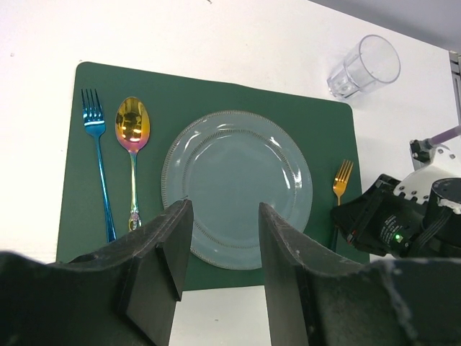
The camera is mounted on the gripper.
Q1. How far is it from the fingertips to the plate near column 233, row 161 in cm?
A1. ~25.8 centimeters

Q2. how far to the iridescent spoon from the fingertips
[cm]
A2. ~25.1 centimeters

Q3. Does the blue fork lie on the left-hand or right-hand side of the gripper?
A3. left

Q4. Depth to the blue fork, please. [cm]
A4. ~35.6 centimeters

